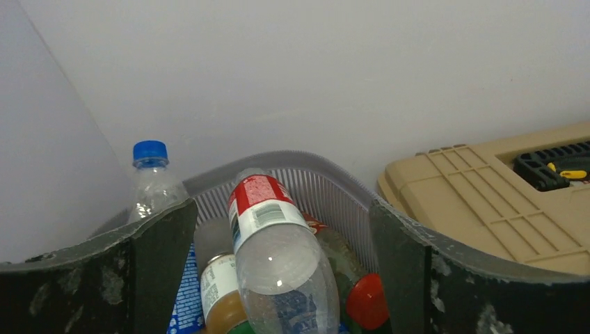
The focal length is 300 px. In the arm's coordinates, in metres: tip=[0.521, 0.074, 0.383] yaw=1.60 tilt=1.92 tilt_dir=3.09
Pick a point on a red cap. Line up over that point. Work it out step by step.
Red cap: at (367, 311)
Going straight down, the gripper lands at: (311, 301)
Gap right in the picture ≈ 0.035 m
Gap up in the picture ≈ 0.022 m (as if seen from straight overhead; perspective puts the point's pixel below the landing spot)
Picture right, in the arm's axes = (cos(yaw), sin(yaw)) = (cos(1.60), sin(1.60)) = (-0.029, 1.000)
Picture up, in the arm's axes = (-sin(yaw), cos(yaw)) = (-1.000, -0.029)
Move = gap right · picture right + gap up · picture up = 0.035 · (-0.029, 1.000) + 0.022 · (-1.000, -0.029) = (-0.023, 0.034) m
Goal = tip + move = (0.521, 0.074) + (-0.023, 0.034) = (0.498, 0.108) m
Length of the move = √((-0.023)² + 0.034²) = 0.041 m
Lined up already (within 0.02 m)? 0.041 ≥ 0.02, so no
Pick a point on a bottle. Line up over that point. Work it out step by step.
Bottle: at (285, 276)
Going straight down, the gripper lands at: (311, 301)
Gap right in the picture ≈ -0.014 m
Gap up in the picture ≈ 0.010 m
Picture right, in the arm's axes = (cos(yaw), sin(yaw)) = (cos(1.60), sin(1.60)) = (-0.029, 1.000)
Picture up, in the arm's axes = (-sin(yaw), cos(yaw)) = (-1.000, -0.029)
Move = gap right · picture right + gap up · picture up = -0.014 · (-0.029, 1.000) + 0.010 · (-1.000, -0.029) = (-0.010, -0.014) m
Goal = tip + move = (0.521, 0.074) + (-0.010, -0.014) = (0.511, 0.060) m
Length of the move = √((-0.010)² + (-0.014)²) = 0.017 m
Lined up already (within 0.02 m)? 0.017 < 0.02, so yes
